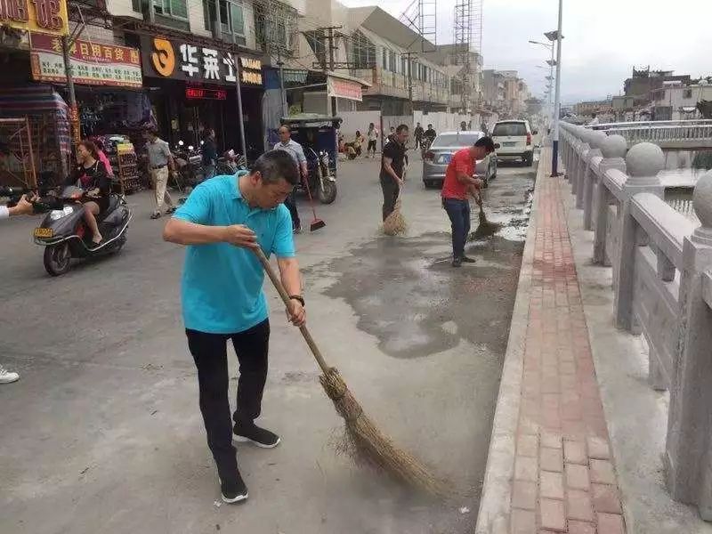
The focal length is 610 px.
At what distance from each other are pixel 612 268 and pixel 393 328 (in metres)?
2.13

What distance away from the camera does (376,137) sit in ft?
100

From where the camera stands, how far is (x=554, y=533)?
2439mm

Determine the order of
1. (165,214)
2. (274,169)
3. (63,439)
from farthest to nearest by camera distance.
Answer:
(165,214) > (63,439) > (274,169)

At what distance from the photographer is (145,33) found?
15.6 meters

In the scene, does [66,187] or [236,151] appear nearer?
[66,187]

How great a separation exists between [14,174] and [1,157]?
0.42 meters

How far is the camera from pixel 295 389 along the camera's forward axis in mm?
4117

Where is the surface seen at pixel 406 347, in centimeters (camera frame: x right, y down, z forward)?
(40, 65, 488)

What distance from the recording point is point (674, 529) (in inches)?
93.6

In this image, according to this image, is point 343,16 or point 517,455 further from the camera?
point 343,16

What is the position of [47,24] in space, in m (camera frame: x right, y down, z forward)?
(-5.69, -4.48, 11.21)

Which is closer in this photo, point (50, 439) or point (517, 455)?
point (517, 455)

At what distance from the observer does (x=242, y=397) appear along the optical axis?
3236 millimetres

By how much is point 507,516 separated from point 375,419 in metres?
1.25

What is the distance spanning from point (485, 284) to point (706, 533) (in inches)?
174

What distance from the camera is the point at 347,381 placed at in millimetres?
4242

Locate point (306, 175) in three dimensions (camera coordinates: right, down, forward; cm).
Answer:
(-91, -168, 1121)

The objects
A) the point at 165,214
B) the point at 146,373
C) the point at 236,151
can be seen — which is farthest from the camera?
the point at 236,151

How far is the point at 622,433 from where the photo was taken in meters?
3.07

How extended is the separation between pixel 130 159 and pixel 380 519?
13.9 meters

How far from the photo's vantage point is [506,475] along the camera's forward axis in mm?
2820

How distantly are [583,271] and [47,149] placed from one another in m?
11.8
